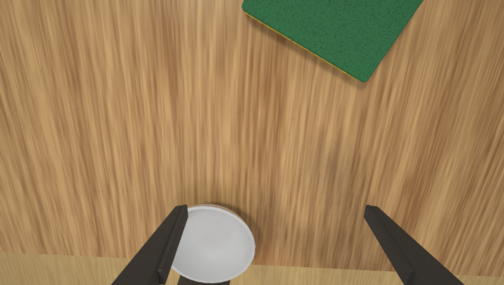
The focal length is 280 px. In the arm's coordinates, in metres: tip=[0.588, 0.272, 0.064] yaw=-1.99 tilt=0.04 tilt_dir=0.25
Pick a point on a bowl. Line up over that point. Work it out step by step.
Bowl: pixel (214, 245)
Spot straight below the gripper: (266, 116)
Offset right in the image ≈ -0.054 m
Offset up in the image ≈ -0.144 m
Image right, in the arm's axes = (cos(yaw), sin(yaw)) = (cos(-1.99), sin(-1.99)) = (-0.407, -0.913)
Image up, in the arm's axes = (-sin(yaw), cos(yaw)) = (0.913, -0.407)
Move = offset right × image right + offset up × image up = -0.054 × (-0.407, -0.913) + (-0.144) × (0.913, -0.407) = (-0.109, 0.108) m
Goal = tip + move = (0.588, 0.272) + (-0.109, 0.108) = (0.479, 0.380) m
Length of the move = √((-0.109)² + 0.108²) = 0.153 m
Lined up already (within 0.02 m)? 0.153 ≥ 0.02, so no
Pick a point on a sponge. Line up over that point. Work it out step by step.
Sponge: pixel (338, 28)
Spot straight below the gripper: (266, 116)
Offset right in the image ≈ 0.051 m
Offset up in the image ≈ 0.073 m
Image right, in the arm's axes = (cos(yaw), sin(yaw)) = (cos(-1.99), sin(-1.99)) = (-0.407, -0.913)
Image up, in the arm's axes = (-sin(yaw), cos(yaw)) = (0.913, -0.407)
Move = offset right × image right + offset up × image up = 0.051 × (-0.407, -0.913) + 0.073 × (0.913, -0.407) = (0.046, -0.076) m
Goal = tip + move = (0.588, 0.272) + (0.046, -0.076) = (0.634, 0.196) m
Length of the move = √(0.046² + (-0.076)²) = 0.089 m
Lined up already (within 0.02 m)? 0.089 ≥ 0.02, so no
